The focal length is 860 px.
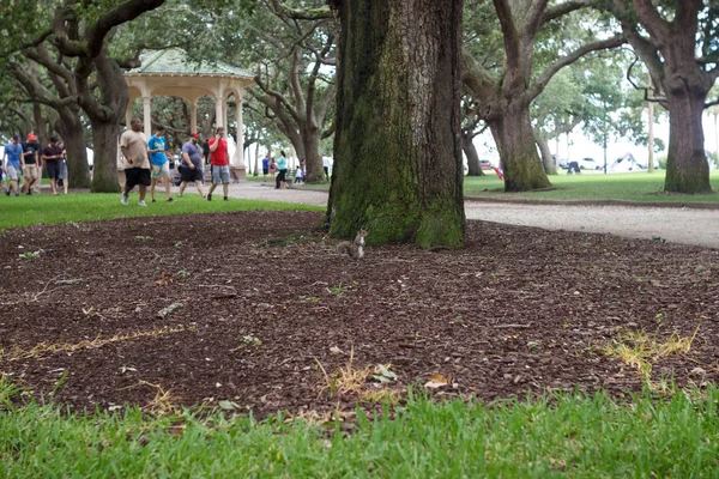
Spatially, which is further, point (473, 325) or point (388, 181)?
point (388, 181)

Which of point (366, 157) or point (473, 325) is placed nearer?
point (473, 325)

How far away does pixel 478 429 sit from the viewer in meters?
2.79

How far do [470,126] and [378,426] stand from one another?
4141cm

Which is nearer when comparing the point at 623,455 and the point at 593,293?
the point at 623,455

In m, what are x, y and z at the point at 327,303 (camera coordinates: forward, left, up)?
(5.19, 0.19, -0.39)

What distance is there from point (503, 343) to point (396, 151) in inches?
150

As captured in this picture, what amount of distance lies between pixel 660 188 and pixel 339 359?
2078 centimetres

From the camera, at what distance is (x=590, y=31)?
26.8 meters

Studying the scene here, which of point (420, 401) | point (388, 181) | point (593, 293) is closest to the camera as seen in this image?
point (420, 401)

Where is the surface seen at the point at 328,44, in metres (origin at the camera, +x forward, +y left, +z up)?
(31.03, 1.11, 7.04)

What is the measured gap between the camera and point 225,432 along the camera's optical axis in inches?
112

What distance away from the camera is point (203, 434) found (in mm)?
2857

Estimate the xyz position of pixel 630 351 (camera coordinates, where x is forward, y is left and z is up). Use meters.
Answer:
(3.88, -1.23, -0.51)

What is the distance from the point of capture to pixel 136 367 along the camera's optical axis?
3.88 metres

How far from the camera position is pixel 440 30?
7836mm

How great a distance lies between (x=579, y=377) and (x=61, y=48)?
57.8ft

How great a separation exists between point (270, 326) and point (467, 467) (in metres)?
2.25

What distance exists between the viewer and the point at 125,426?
2941mm

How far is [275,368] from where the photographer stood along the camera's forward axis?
380 cm

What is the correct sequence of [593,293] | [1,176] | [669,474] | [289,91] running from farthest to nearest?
[289,91] → [1,176] → [593,293] → [669,474]

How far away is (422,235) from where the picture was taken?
7.57m

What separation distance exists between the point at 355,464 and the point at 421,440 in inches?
11.2
